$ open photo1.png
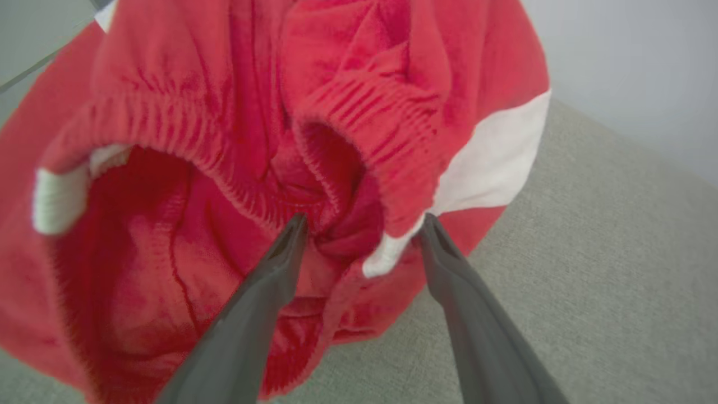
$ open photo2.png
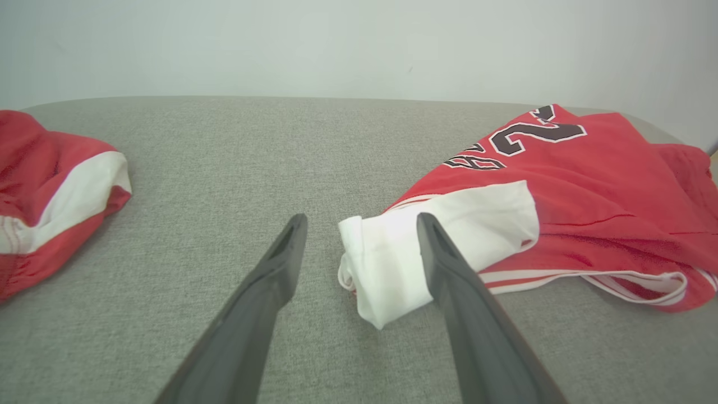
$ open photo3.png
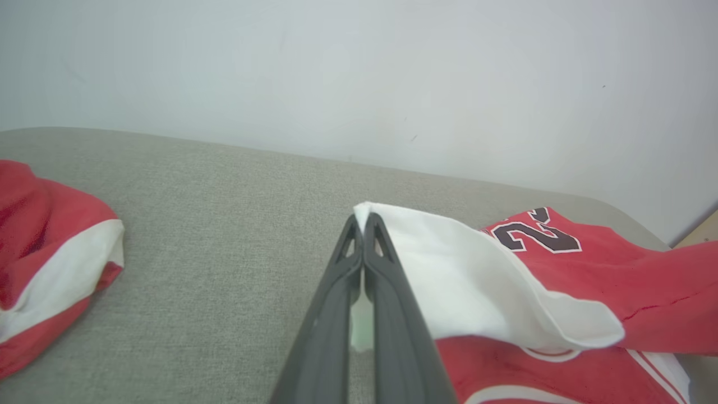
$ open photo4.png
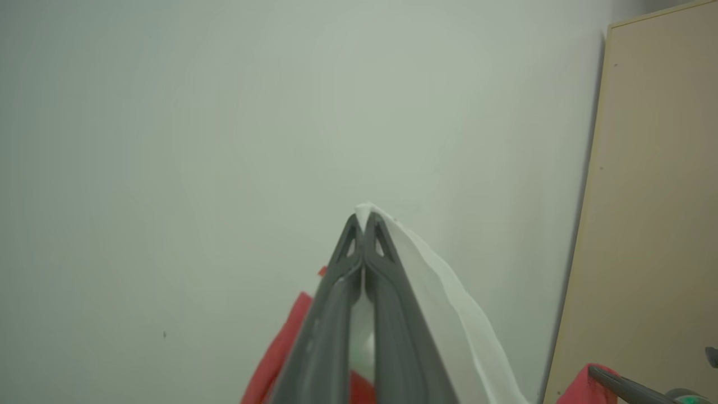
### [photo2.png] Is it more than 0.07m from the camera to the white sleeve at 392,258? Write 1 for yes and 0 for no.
1

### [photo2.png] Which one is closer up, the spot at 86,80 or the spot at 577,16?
The spot at 86,80 is in front.

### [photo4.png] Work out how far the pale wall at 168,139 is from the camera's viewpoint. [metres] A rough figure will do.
Maybe 0.35m.

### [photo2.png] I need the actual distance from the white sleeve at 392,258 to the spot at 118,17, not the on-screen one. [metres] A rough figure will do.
Straight line: 0.58m.

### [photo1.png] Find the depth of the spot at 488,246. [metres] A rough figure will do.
The spot at 488,246 sits about 0.16m away.

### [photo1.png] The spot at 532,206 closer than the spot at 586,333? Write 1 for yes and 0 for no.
0

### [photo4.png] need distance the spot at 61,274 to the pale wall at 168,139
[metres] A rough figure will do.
Somewhere around 0.21m.

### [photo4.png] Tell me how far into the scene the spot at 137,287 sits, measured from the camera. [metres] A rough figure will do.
Roughly 0.37m.

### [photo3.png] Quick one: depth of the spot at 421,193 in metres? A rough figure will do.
Estimated at 0.38m.

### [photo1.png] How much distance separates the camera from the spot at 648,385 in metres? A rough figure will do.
Maybe 0.14m.

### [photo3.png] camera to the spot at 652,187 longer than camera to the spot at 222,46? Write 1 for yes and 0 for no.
1

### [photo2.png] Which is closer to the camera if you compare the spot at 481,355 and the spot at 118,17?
The closer one is the spot at 481,355.

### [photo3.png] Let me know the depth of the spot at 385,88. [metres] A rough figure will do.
The spot at 385,88 sits about 0.51m away.

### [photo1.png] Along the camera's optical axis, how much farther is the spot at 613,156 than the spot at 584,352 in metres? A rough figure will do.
About 0.08m.

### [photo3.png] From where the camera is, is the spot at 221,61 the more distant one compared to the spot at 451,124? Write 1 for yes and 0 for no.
0

